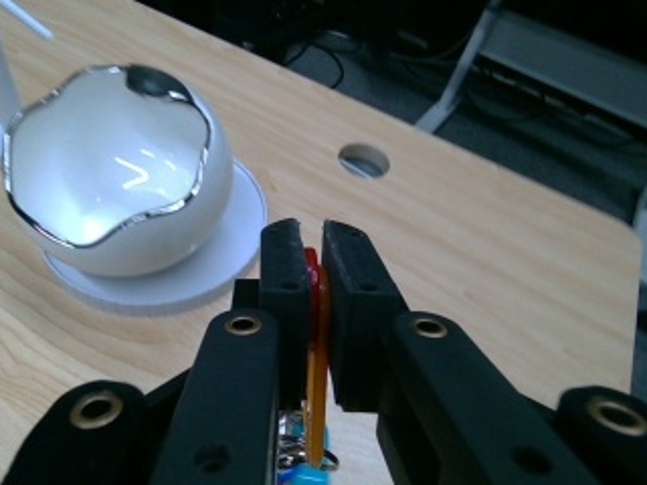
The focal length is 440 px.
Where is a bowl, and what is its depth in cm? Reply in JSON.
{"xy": [118, 156], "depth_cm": 31.5}
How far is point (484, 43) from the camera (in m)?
1.428
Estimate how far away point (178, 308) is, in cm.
29.0
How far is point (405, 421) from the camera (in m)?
0.070
